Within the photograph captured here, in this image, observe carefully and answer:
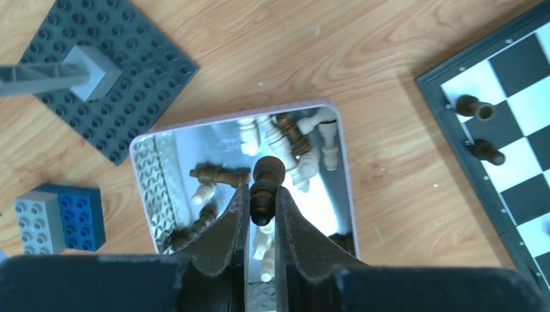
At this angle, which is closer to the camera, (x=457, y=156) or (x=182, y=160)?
(x=457, y=156)

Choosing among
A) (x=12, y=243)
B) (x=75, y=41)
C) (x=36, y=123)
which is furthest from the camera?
(x=12, y=243)

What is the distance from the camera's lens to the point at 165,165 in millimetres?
317

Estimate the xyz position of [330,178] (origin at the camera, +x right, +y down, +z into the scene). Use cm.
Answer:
(5.1, 2.1, 30.3)

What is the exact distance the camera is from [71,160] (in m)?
0.33

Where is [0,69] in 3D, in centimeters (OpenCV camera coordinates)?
(-16.4, -5.2, 19.0)

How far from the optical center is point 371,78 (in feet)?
0.92

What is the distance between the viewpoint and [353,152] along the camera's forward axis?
0.30 m

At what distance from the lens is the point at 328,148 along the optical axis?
282mm

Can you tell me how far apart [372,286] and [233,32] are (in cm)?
27.6

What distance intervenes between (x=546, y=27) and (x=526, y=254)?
0.621 feet

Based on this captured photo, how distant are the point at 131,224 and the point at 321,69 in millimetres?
250

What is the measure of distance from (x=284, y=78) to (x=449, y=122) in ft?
0.46

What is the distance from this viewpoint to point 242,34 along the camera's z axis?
27.9cm

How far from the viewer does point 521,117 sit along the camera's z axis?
260 millimetres

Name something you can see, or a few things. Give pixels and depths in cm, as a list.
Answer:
- dark grey studded plate (121, 51): 28.2 cm

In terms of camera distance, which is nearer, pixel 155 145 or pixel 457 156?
pixel 457 156

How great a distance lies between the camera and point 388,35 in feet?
0.88
